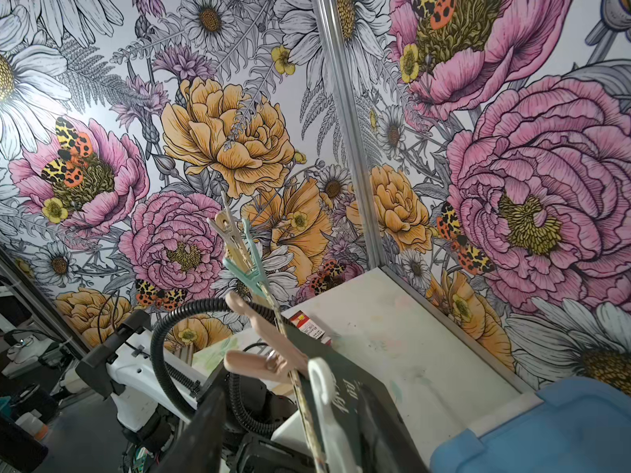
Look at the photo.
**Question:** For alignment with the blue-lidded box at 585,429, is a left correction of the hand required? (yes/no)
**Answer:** no

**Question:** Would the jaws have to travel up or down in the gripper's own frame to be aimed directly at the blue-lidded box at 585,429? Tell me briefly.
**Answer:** Move the gripper down.

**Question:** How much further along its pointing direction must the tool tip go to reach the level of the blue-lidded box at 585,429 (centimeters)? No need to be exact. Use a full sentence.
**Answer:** For the fingertips to be even with the blue-lidded box at 585,429, the arm must advance 12 centimeters.

